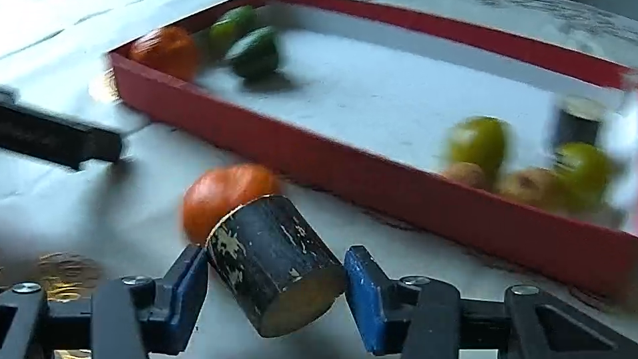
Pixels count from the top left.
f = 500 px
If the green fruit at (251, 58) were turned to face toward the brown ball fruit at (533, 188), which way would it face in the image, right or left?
right

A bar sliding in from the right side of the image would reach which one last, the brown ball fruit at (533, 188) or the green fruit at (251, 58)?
the green fruit

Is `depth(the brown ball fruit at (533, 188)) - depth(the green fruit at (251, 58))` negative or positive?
negative

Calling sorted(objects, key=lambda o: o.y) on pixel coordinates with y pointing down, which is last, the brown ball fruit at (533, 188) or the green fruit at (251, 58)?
the brown ball fruit

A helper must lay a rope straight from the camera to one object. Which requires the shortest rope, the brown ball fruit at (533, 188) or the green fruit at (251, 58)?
the brown ball fruit

